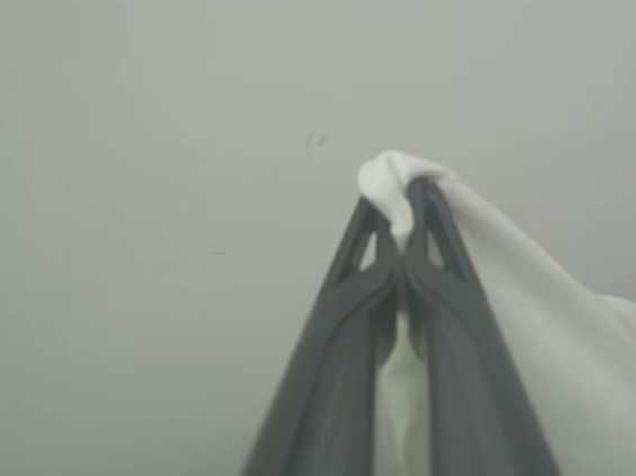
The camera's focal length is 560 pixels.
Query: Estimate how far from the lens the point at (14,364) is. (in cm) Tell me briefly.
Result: That's 62.0 centimeters.
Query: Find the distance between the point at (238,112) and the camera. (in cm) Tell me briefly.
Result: 53.6 centimeters from the camera.
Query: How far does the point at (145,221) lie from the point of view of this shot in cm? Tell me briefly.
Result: I'd say 57.1 centimeters.
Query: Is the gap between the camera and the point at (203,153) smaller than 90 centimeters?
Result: Yes
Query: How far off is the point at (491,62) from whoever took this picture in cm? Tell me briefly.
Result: Close to 51.6 centimeters.
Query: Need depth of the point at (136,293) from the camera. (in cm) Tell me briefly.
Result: The depth is 59.4 centimeters.
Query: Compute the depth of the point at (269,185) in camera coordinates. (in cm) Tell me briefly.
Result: Estimated at 55.8 centimeters.
